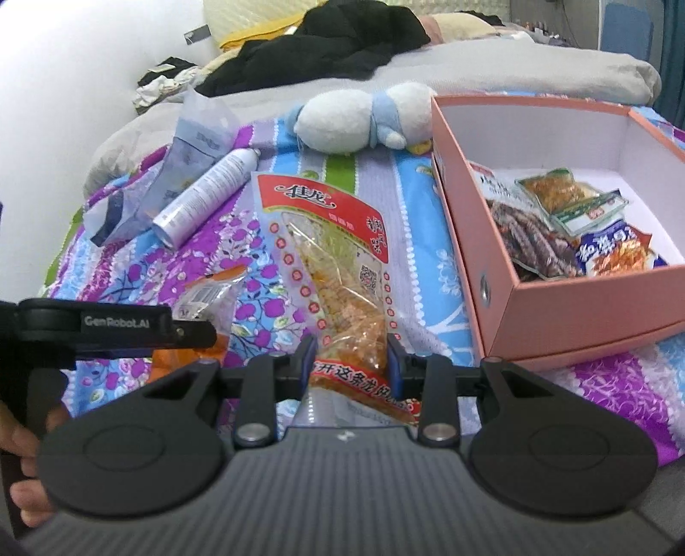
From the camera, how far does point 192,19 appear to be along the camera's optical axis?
1.368 meters

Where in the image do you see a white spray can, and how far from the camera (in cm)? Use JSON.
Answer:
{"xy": [210, 197], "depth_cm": 44.5}

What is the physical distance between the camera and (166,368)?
0.186 meters

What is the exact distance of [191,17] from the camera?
1359mm

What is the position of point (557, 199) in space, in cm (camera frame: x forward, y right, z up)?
(32.9, 26.2, 8.1)

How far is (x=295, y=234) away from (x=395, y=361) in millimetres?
83

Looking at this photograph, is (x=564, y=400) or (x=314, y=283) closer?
(x=564, y=400)

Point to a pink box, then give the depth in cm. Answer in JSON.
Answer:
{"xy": [574, 316], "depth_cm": 16.1}

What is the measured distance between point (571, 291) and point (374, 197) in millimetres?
303

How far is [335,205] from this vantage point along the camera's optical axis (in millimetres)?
173

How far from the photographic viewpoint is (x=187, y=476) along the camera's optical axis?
0.040 m

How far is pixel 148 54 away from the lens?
1429mm

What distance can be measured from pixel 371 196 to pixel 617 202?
1.056 feet

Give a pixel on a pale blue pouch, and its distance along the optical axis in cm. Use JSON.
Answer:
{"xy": [188, 162], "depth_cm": 42.3}

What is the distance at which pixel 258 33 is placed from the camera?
1343 millimetres

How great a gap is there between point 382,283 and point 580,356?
18.3cm

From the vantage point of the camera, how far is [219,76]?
0.683m

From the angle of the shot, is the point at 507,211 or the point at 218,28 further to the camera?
the point at 218,28

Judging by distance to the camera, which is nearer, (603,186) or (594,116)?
(594,116)

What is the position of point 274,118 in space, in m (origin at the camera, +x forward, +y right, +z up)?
(0.561, -0.142, 0.285)
